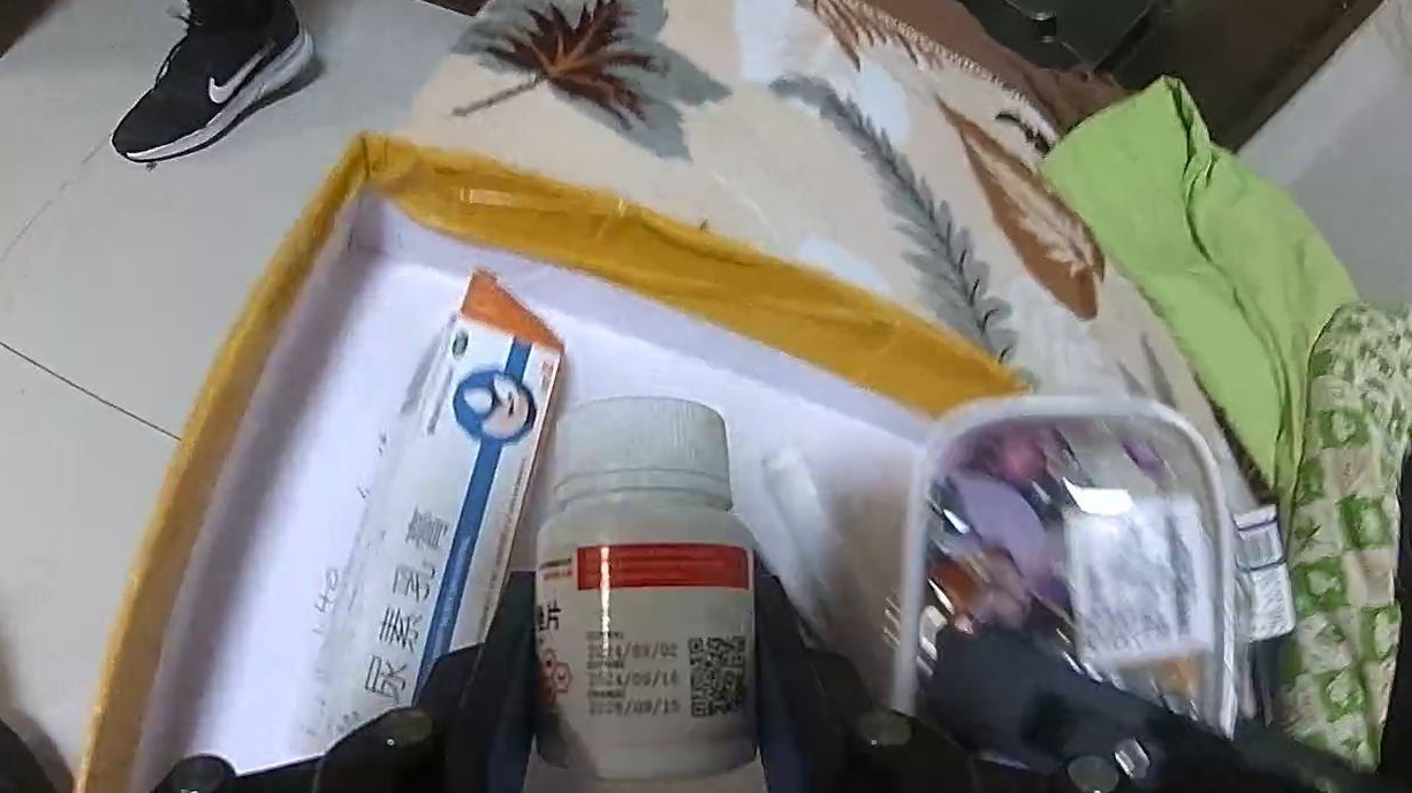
Would you be wrong to say the medicine carton located at [450, 503] is in neither the centre nor the right of the picture?
1) yes 2) no
2)
Where should a robot be, left or right of the medicine carton located at [450, 503], to push it away from the side edge of the picture it's nearest?
1) right 2) left
2)
